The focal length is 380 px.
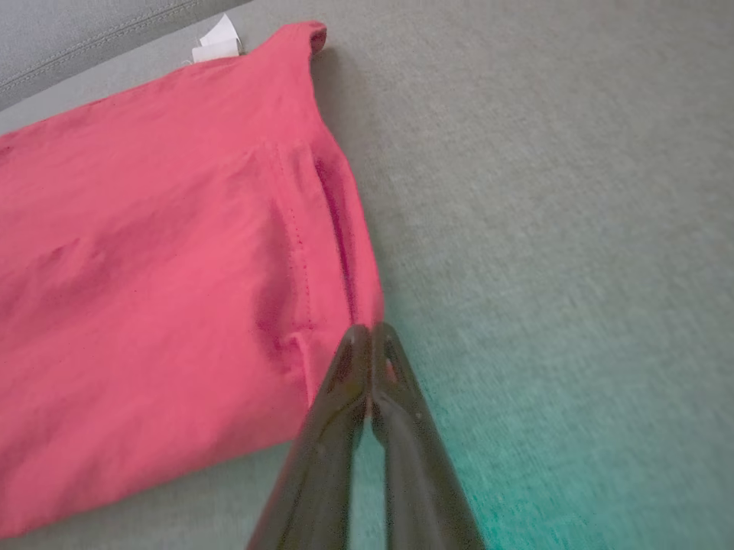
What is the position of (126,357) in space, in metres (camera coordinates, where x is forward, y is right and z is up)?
(0.127, -0.083, -0.028)

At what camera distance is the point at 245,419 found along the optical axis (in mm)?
106

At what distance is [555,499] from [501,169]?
0.387 feet

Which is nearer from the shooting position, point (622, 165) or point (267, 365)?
point (267, 365)

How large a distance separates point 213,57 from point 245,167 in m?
0.132

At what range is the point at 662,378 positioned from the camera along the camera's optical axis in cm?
10.9

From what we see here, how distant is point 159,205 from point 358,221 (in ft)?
0.274

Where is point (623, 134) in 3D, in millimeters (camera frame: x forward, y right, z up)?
(154, 103, 56)

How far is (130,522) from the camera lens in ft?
0.364

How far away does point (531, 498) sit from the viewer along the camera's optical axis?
102 millimetres

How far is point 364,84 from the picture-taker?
19.5cm

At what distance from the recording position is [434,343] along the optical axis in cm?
12.4

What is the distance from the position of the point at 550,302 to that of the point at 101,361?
0.156 m

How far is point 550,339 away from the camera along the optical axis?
4.69 inches

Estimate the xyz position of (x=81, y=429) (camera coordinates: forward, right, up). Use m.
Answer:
(0.116, -0.093, -0.050)

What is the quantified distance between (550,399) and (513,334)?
22 millimetres

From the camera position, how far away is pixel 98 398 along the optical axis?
0.396 ft

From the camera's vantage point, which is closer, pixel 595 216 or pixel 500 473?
pixel 500 473

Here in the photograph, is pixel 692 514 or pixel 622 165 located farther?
pixel 622 165

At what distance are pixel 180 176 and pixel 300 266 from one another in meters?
0.080

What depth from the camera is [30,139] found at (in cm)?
22.0
